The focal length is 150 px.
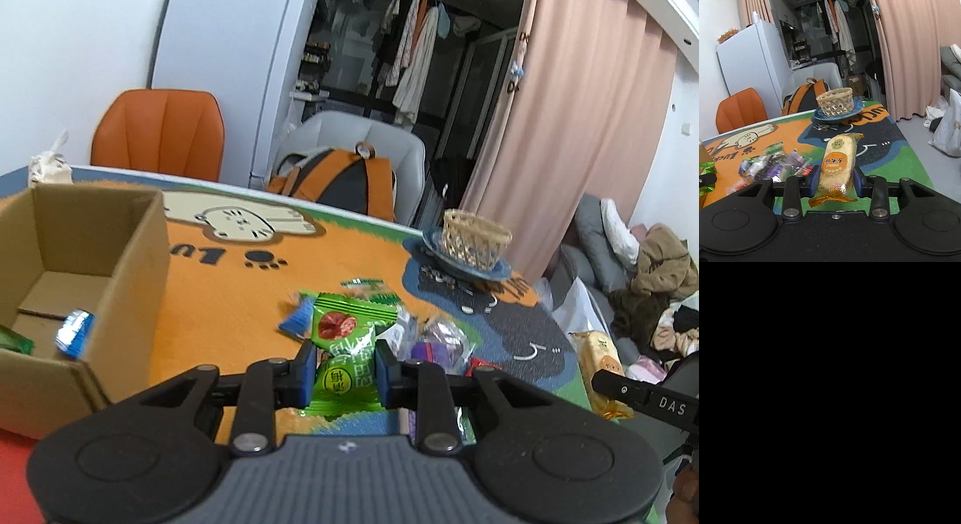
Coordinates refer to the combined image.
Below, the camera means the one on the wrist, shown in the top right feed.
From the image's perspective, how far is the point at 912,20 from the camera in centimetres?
110.7

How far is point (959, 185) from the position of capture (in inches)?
29.01

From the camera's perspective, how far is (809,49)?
280.4 cm

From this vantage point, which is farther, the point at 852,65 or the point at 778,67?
the point at 852,65

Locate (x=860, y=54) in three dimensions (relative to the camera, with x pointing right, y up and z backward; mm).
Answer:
(618, 1619, -2852)

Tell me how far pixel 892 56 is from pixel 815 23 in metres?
2.304

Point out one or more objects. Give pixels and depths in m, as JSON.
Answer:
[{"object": "orange-wrapped cake", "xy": [839, 163], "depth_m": 0.136}]

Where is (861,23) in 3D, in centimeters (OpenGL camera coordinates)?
(63.5, 227.2, -252.1)

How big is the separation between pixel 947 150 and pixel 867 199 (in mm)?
1227

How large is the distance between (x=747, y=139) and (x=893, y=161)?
1.634ft

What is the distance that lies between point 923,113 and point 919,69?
55.6 centimetres

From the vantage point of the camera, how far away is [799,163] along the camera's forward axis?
0.958 ft

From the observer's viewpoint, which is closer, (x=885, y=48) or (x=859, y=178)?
(x=859, y=178)

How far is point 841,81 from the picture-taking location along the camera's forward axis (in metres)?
0.835

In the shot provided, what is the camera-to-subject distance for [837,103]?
1.337 feet

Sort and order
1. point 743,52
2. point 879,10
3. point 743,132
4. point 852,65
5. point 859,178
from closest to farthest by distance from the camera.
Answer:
point 859,178, point 743,132, point 743,52, point 879,10, point 852,65

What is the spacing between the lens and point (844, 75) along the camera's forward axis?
2952 millimetres

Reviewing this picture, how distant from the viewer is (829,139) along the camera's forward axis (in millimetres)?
376
